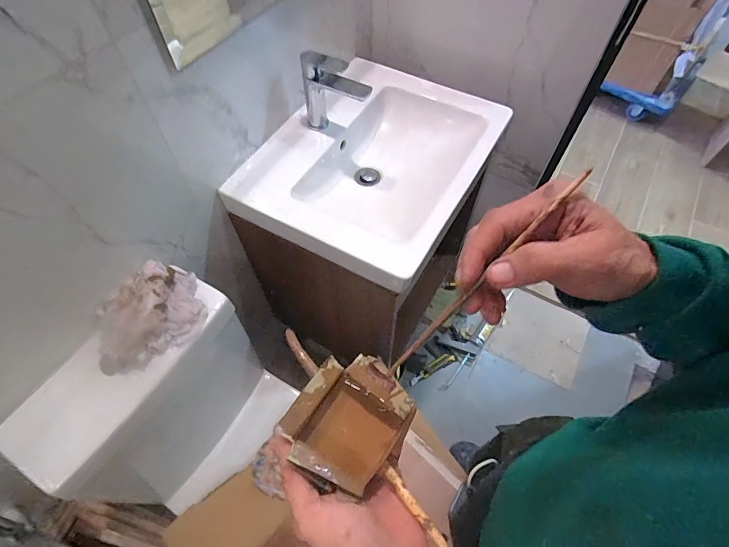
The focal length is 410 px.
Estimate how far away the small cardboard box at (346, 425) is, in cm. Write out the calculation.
Edges: (381, 360), (300, 469)
Physical size: about 10.3 cm
Size in the image = sqrt((381 - 300)^2 + (469 - 360)^2) = 136 px
Depth = focal length * physical size / size in the image = 410 * 10.3 / 136 = 31.1 cm
